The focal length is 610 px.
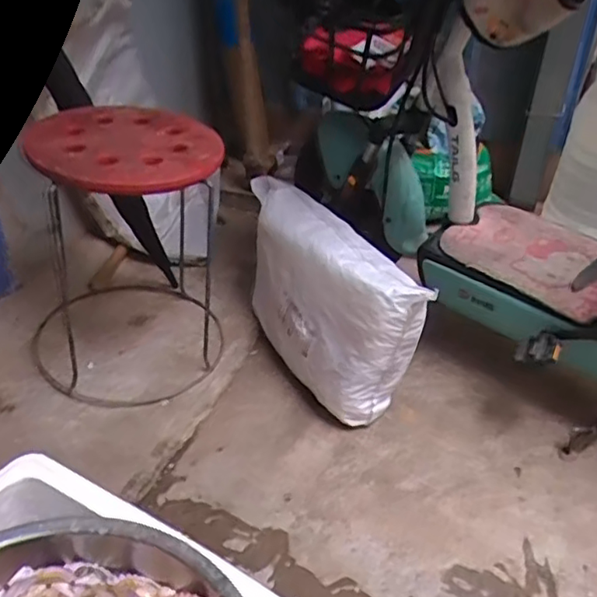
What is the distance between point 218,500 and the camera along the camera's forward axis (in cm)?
100.1

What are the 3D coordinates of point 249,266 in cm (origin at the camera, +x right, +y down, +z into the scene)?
(-11.8, -7.7, 146.6)

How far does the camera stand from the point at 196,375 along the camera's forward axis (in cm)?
121.3

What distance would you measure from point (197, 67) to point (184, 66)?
7.4 cm

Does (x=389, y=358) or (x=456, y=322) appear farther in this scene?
(x=456, y=322)

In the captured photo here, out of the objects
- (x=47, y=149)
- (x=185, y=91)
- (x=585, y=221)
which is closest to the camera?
(x=47, y=149)

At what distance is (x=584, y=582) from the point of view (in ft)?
2.974

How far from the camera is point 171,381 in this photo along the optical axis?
47.34 inches

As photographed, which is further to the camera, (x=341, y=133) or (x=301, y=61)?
(x=341, y=133)

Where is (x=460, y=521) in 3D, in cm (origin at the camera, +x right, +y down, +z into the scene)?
(25.8, 35.5, 97.5)

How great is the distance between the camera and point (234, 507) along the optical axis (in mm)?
992

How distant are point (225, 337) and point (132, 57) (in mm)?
742

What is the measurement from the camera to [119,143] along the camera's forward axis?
1.016 m

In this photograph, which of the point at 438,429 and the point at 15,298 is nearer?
the point at 438,429

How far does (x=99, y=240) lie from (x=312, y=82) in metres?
0.645

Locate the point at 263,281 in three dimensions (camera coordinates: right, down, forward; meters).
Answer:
(-0.072, -0.036, 1.272)

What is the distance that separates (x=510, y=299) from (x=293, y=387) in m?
0.454

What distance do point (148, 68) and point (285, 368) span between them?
0.946 metres

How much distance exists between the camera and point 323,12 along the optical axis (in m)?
1.041

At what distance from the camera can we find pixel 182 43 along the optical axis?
1660 mm

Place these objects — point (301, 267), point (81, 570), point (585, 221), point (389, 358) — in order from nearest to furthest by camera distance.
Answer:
point (81, 570), point (389, 358), point (301, 267), point (585, 221)

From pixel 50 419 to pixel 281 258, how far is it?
518mm

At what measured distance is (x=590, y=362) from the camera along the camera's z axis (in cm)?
103.2
